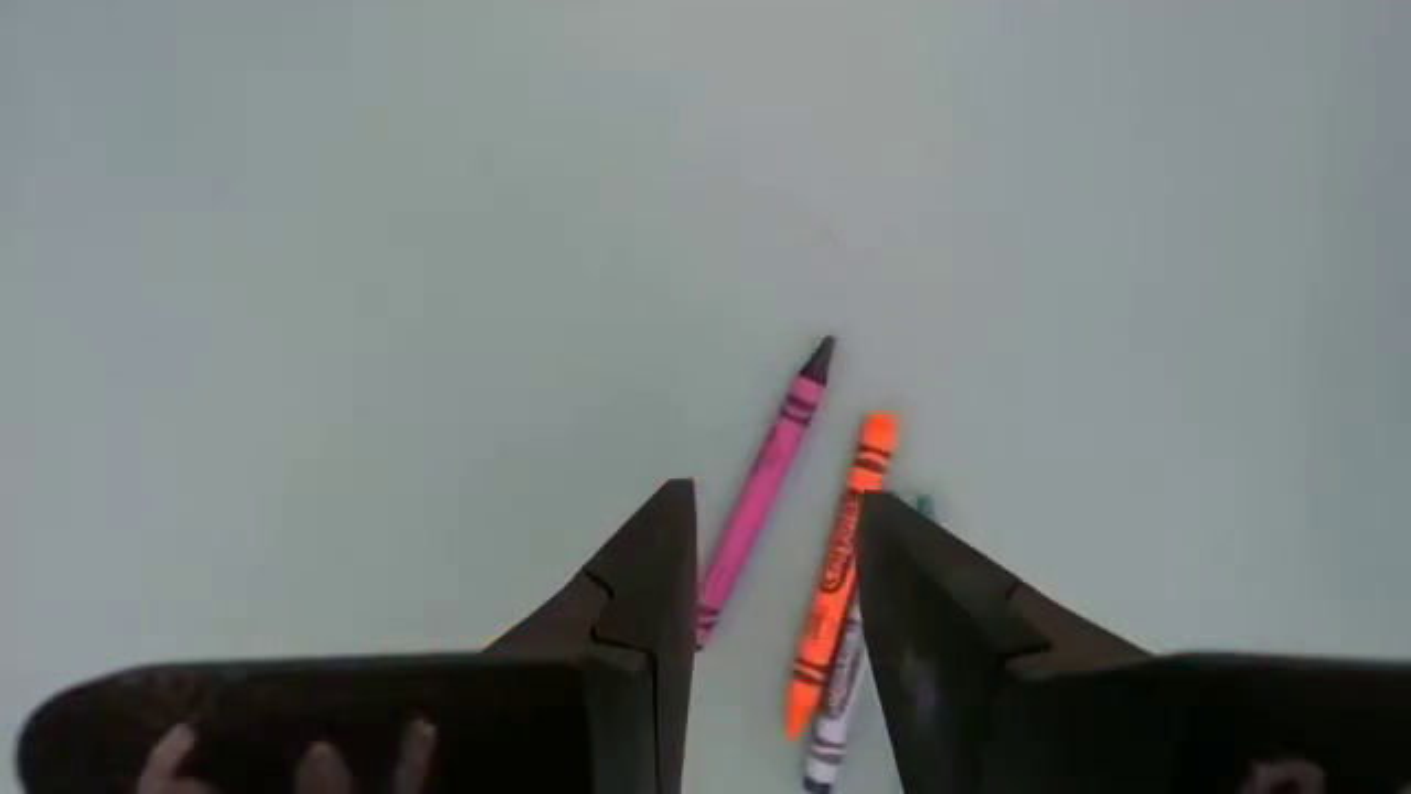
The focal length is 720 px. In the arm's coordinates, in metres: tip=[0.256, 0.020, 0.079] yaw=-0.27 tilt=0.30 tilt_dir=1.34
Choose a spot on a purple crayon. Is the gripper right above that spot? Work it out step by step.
Purple crayon: at (805, 389)
Going straight down, the gripper lands at: (757, 449)
Offset right in the picture ≈ 0.012 m
Offset up in the picture ≈ 0.017 m
Picture right, in the arm's axes = (cos(yaw), sin(yaw)) = (cos(-0.27), sin(-0.27)) = (0.964, -0.267)
Picture up, in the arm's axes = (-sin(yaw), cos(yaw)) = (0.267, 0.964)
Move = offset right × picture right + offset up × picture up = 0.012 × (0.964, -0.267) + 0.017 × (0.267, 0.964) = (0.016, 0.013) m
New position = tip + move = (0.256, 0.020) + (0.016, 0.013) = (0.272, 0.033) m
Distance to move = √(0.016² + 0.013²) = 0.021 m
Lined up (within 0.02 m)? 0.021 ≥ 0.02, so no
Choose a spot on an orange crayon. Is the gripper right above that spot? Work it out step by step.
Orange crayon: at (878, 428)
Going straight down, the gripper lands at: (757, 449)
Offset right in the picture ≈ 0.032 m
Offset up in the picture ≈ 0.006 m
Picture right, in the arm's axes = (cos(yaw), sin(yaw)) = (cos(-0.27), sin(-0.27)) = (0.964, -0.267)
Picture up, in the arm's axes = (-sin(yaw), cos(yaw)) = (0.267, 0.964)
Move = offset right × picture right + offset up × picture up = 0.032 × (0.964, -0.267) + 0.006 × (0.267, 0.964) = (0.032, -0.003) m
New position = tip + move = (0.256, 0.020) + (0.032, -0.003) = (0.288, 0.017) m
Distance to move = √(0.032² + (-0.003)²) = 0.032 m
Lined up (within 0.02 m)? 0.032 ≥ 0.02, so no
